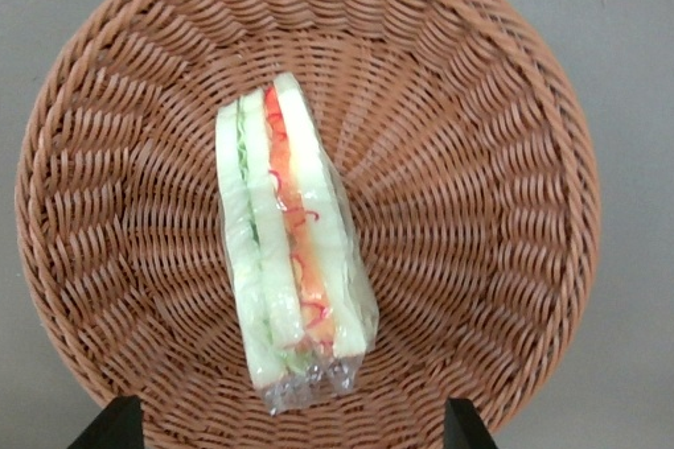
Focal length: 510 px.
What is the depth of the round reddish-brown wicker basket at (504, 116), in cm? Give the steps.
Physical span ≈ 29.2 cm
Edge pixels: (64, 361), (552, 55)
Span in pixels = √((552 − 64)² + (361 − 55)²) = 576 px
Distance = focal length × physical span / span in pixels = 510 × 29.2 / 576 = 25.9 cm
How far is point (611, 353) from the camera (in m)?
0.328
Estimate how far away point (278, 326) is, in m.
0.194
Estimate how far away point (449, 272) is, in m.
0.302
